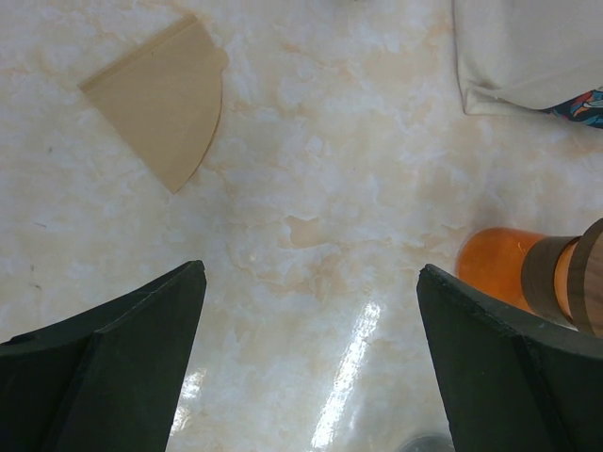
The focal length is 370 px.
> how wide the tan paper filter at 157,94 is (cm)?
Around 11.4 cm, I'd say.
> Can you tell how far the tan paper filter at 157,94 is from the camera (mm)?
309 mm.
